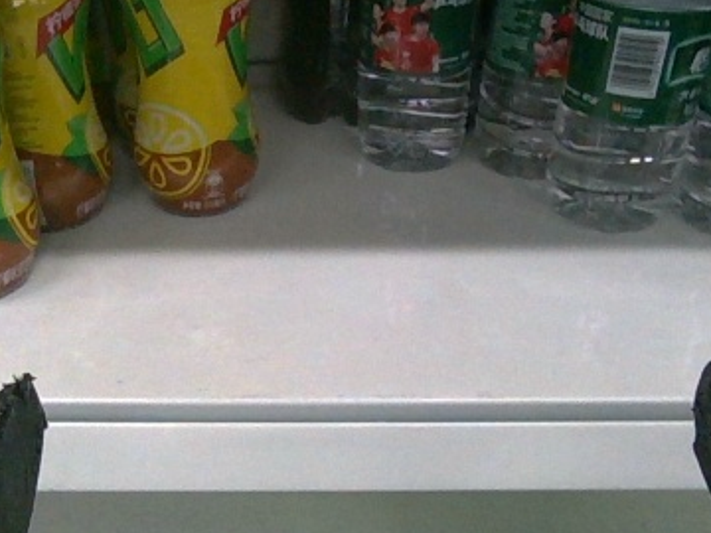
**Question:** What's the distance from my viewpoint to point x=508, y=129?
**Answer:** 462 millimeters from the camera.

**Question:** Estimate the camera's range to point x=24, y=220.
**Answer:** 346 millimeters from the camera.

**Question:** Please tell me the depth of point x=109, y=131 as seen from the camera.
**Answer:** That's 449 millimeters.

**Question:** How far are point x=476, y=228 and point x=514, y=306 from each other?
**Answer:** ~70 millimeters

